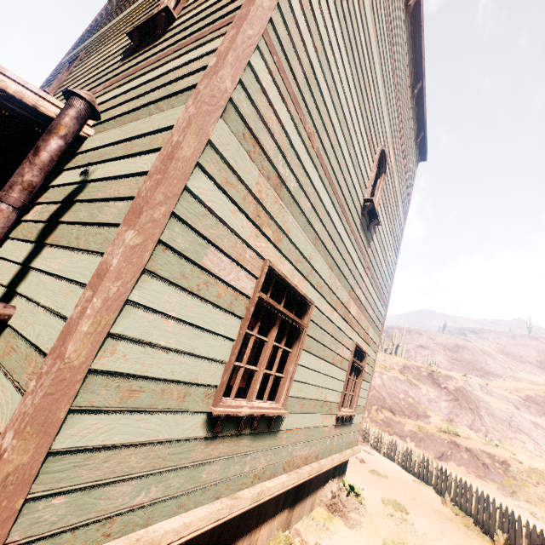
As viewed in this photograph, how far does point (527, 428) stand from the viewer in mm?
23359

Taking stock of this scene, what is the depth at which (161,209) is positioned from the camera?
1.76 m

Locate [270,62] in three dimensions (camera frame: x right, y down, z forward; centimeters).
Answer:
(-2, -194, 251)

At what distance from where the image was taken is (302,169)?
128 inches

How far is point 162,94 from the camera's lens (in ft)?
7.97

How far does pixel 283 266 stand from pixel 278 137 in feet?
4.43

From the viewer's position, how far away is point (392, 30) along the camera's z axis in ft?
18.1

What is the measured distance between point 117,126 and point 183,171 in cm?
149

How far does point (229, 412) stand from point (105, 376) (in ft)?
4.05

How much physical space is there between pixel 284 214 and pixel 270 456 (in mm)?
2990

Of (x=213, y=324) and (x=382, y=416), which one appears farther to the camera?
(x=382, y=416)

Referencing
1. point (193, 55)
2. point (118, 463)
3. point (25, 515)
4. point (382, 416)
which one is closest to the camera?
point (25, 515)

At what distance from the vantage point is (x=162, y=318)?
1.91 metres

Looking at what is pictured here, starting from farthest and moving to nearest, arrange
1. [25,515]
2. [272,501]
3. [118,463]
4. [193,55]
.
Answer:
1. [272,501]
2. [193,55]
3. [118,463]
4. [25,515]

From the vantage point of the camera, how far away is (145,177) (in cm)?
192

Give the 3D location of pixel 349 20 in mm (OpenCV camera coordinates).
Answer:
(1084, -3551, 3832)

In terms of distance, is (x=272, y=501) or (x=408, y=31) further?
(x=408, y=31)

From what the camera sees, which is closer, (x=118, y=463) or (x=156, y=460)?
(x=118, y=463)

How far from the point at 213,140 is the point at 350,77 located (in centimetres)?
322

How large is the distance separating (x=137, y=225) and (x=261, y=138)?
150 cm

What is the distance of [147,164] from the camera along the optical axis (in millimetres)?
1958

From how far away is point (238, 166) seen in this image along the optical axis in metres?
2.32

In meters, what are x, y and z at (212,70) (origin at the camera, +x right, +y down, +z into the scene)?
(-0.46, -1.55, 2.09)
